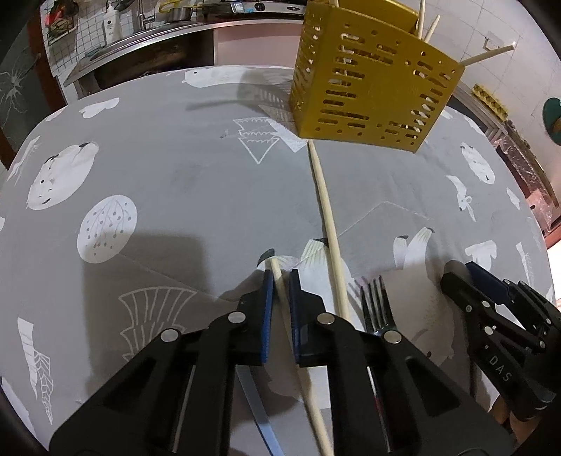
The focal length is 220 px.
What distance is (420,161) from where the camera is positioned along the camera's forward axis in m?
0.208

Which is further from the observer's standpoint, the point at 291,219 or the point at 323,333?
the point at 291,219

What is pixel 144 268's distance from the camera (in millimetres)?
117

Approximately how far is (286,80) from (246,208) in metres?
0.210

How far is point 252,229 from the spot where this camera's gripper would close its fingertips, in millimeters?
37

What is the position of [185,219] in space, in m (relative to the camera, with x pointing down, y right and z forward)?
(-0.003, -0.065, 0.138)

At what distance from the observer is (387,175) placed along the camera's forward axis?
0.184m

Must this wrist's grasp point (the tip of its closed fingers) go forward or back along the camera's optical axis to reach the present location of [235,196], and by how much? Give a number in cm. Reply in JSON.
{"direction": "forward", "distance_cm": 2.1}

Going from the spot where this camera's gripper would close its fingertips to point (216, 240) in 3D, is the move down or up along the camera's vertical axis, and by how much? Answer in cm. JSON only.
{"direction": "up", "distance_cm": 2.4}

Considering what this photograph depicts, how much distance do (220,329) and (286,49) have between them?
130.6cm

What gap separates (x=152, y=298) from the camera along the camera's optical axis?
4.32 inches

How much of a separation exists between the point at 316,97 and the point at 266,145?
0.061m

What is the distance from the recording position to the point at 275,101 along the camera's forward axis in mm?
218

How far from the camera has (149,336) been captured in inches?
3.85

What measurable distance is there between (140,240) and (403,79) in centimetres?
24.6

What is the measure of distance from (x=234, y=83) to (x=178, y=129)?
0.106 meters

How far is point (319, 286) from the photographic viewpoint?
128mm

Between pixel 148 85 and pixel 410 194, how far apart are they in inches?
14.16

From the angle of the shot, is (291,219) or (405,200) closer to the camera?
(291,219)

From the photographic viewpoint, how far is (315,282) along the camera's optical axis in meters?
0.129

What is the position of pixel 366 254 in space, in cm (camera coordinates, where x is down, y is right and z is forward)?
(2.2, 6.0, 14.2)

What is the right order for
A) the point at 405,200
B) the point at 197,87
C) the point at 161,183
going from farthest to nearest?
the point at 197,87 → the point at 405,200 → the point at 161,183

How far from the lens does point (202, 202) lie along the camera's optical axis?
146mm

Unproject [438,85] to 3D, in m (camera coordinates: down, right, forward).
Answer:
(-0.133, 0.152, 0.134)

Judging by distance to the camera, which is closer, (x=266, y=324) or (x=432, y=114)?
(x=266, y=324)

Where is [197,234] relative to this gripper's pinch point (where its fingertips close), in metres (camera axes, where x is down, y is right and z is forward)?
(-0.028, -0.054, 0.004)

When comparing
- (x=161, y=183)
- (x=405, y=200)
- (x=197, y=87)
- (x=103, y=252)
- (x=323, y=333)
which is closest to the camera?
(x=323, y=333)
